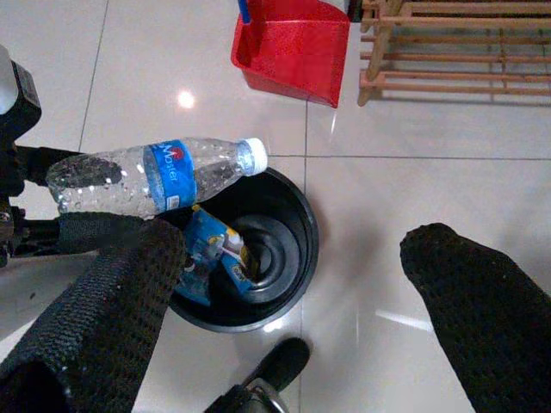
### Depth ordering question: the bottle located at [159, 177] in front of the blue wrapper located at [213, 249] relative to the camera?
Yes

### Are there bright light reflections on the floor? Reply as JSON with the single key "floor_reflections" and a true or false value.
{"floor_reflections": true}

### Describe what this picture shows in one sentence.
A clear plastic bottle with a blue label is held over a round black bin with a crumpled blue wrapper inside, on a shiny tiled floor with a red dustpan and a wooden rack nearby.

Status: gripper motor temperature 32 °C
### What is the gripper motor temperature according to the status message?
32 °C

